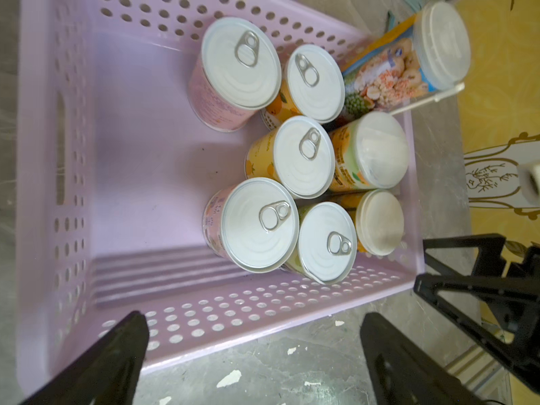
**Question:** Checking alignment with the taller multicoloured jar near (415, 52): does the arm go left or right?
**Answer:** Right.

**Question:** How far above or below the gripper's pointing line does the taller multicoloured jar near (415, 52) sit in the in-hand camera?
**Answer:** Up 0.103 metres.

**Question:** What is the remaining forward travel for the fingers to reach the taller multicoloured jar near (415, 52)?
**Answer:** About 0.156 metres.

